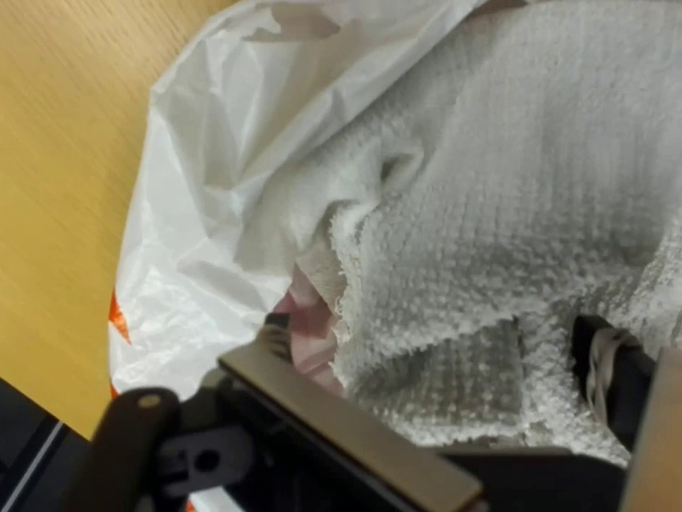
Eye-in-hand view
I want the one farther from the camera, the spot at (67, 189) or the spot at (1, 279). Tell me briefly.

I'd go with the spot at (1, 279).

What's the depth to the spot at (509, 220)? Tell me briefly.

About 15.8 cm.

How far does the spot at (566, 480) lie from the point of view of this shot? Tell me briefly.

Depth: 8.8 cm.

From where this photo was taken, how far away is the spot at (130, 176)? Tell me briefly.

Close to 28.3 cm.

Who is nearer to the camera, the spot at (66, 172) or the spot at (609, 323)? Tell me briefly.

It looks like the spot at (609, 323) is nearer.

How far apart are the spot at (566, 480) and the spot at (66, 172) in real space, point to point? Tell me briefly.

Roughly 28.9 cm.

